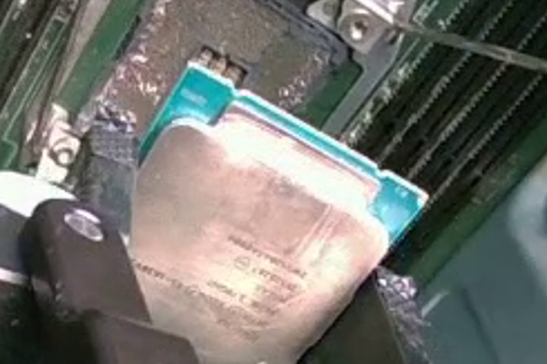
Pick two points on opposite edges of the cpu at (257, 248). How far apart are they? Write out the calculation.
Real size: about 4.2 cm
Endpoints: (134, 178), (349, 301)
Size in the image = sqrt((349 - 134)^2 + (301 - 178)^2) = 248 px
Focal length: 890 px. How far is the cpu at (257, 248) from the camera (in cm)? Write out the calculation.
Depth = focal length * real size / size in the image = 890 * 4.2 / 248 = 15.1 cm
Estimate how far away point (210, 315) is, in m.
0.15
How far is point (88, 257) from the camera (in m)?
0.10
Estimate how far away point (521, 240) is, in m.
0.24
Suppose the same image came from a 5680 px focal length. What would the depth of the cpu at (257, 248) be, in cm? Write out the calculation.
Depth = focal length * real size / size in the image = 5680 * 4.2 / 248 = 96.2 cm
